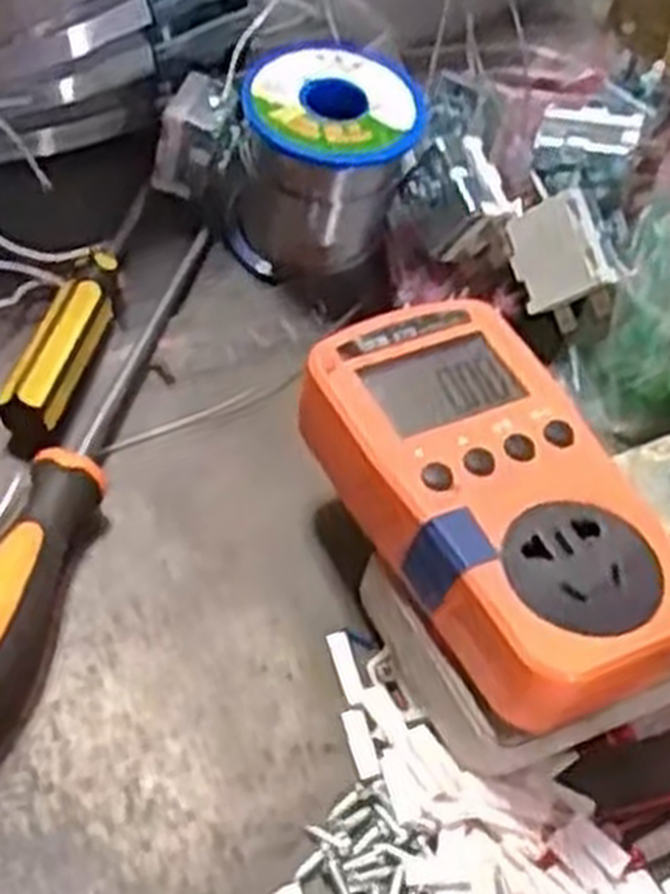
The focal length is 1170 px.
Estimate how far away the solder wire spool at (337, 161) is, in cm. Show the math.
Opposite edges: (325, 41), (325, 277)
True span ≈ 9.0 cm
Span in the image = 277 - 41 = 236 px
Distance = focal length * true span / span in the image = 1170 * 9.0 / 236 = 44.6 cm
